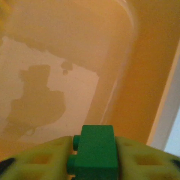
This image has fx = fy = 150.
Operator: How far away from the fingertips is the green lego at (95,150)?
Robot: about 17 mm
